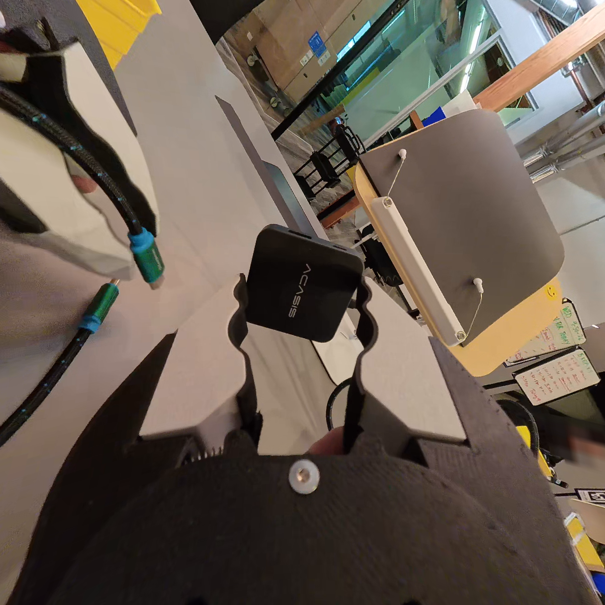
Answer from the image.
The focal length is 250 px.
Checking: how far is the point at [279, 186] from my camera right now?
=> In this image, the depth of the point at [279, 186] is roughly 0.545 m.
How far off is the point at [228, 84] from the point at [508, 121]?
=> The straight-line distance between the point at [508, 121] and the point at [228, 84] is 4.083 m.
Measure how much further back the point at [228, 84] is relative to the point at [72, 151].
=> The depth of the point at [228, 84] exceeds that of the point at [72, 151] by 0.461 m.
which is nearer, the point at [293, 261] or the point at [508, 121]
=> Between the point at [293, 261] and the point at [508, 121], the one more in the foreground is the point at [293, 261].
